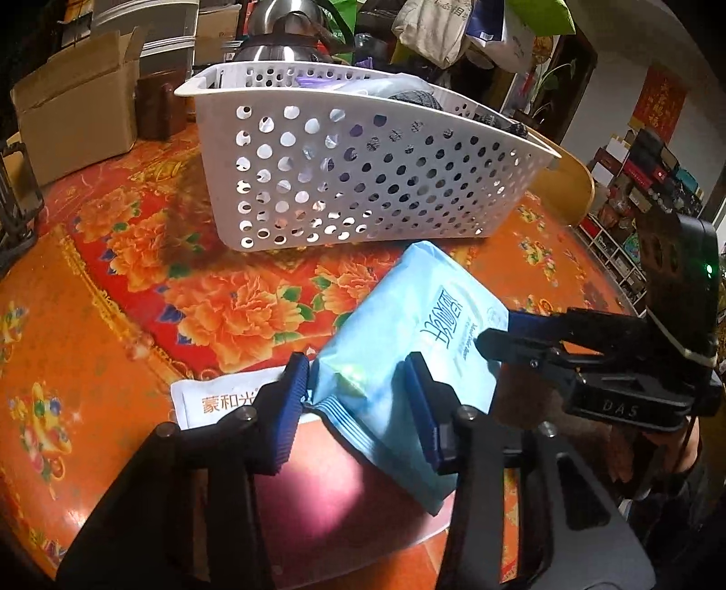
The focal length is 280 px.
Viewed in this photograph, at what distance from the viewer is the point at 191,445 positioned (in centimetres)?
6.1

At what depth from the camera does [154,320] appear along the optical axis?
0.490 feet

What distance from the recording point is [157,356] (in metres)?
0.136

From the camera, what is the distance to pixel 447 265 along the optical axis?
183 millimetres

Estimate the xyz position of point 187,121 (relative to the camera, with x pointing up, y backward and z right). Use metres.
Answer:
(0.294, -0.364, -0.297)

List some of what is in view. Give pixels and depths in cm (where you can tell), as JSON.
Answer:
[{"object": "white perforated basket", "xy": [344, 181], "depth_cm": 15.9}, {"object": "light-blue soft pack", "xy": [408, 344], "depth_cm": 13.4}, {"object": "white sachet", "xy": [213, 400], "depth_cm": 11.5}, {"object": "steel kettle", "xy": [285, 27]}, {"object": "round counter", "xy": [135, 282], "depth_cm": 16.2}, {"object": "open cardboard box", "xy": [76, 108]}]

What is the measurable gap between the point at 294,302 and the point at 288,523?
136 millimetres

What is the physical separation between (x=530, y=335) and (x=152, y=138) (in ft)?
1.793

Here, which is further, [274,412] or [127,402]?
[127,402]

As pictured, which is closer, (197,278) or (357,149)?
(357,149)

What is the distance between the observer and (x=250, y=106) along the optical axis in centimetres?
10.5

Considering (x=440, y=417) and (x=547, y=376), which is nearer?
(x=440, y=417)

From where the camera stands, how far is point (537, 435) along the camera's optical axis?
62 millimetres

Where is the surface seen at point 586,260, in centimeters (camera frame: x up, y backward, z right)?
(4.5, -33.6, 37.2)

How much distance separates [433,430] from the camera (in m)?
0.074

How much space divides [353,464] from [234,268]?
0.498 feet

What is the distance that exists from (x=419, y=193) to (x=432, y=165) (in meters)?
0.025

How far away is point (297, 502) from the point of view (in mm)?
106
